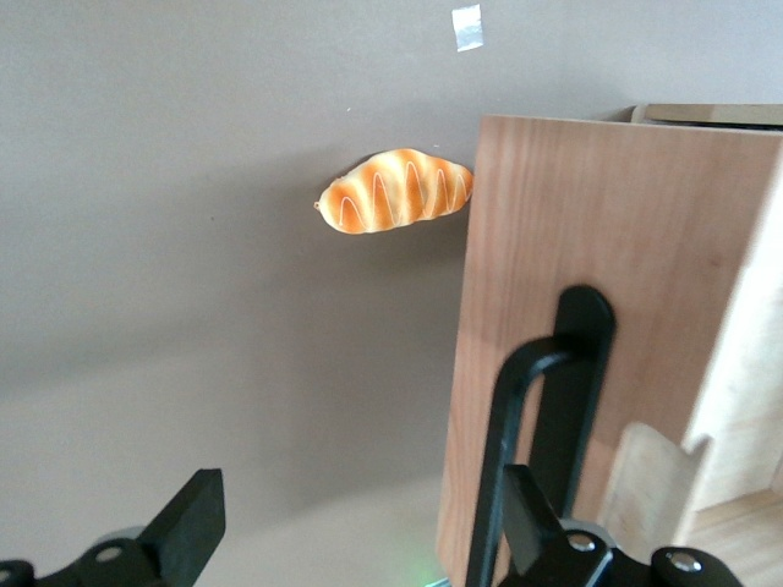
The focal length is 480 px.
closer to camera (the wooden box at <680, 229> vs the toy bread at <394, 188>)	wooden box
